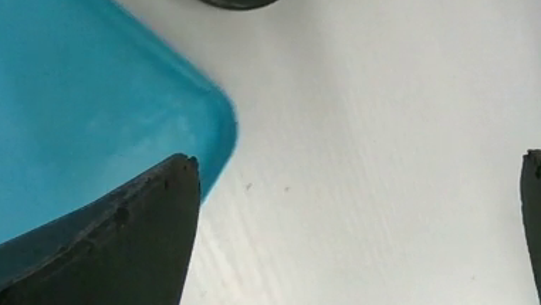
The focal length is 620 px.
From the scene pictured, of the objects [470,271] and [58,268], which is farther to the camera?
[470,271]

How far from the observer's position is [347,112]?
0.327 meters

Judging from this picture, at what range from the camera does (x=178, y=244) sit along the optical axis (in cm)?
14.0

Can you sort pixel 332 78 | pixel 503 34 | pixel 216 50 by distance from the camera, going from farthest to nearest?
1. pixel 503 34
2. pixel 332 78
3. pixel 216 50

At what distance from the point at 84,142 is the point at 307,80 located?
110mm

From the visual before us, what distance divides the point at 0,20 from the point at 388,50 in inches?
7.42

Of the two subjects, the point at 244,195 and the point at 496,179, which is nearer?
the point at 244,195

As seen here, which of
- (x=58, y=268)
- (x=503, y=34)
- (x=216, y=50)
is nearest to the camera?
(x=58, y=268)

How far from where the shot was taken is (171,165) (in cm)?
13.9

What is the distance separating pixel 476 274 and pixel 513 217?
1.79 inches

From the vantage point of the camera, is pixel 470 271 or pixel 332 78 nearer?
pixel 332 78

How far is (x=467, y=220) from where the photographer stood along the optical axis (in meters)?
0.369

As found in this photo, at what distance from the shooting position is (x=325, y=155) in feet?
1.062

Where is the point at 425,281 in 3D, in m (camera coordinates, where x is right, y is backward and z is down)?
(0.091, -0.358, 0.075)

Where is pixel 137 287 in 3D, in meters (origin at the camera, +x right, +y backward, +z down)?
(-0.023, -0.117, 0.024)

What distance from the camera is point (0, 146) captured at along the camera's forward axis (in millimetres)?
260

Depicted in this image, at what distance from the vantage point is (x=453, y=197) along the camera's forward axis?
0.362m

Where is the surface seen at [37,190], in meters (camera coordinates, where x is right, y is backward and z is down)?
(-0.092, -0.267, 0.014)

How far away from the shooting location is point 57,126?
26.7 centimetres

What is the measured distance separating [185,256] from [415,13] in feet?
0.797

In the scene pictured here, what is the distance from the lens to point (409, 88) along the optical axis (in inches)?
13.50

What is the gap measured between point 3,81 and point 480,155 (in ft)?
0.856

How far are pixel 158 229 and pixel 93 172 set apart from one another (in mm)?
157
